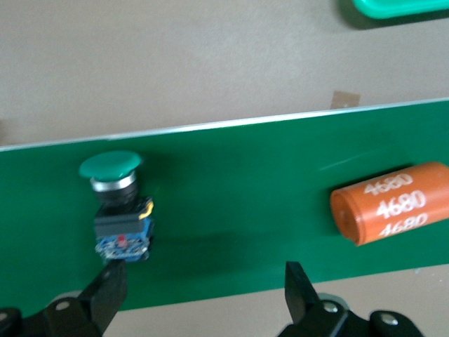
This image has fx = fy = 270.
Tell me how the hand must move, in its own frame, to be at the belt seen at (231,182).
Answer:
Right by 16 millimetres, then up by 43 millimetres, then forward by 57 millimetres.
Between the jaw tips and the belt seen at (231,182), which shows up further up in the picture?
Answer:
The belt seen at (231,182).
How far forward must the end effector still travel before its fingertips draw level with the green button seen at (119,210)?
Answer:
35 millimetres.
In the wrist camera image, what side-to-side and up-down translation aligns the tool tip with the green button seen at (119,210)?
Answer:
Left by 66 millimetres, then up by 26 millimetres.
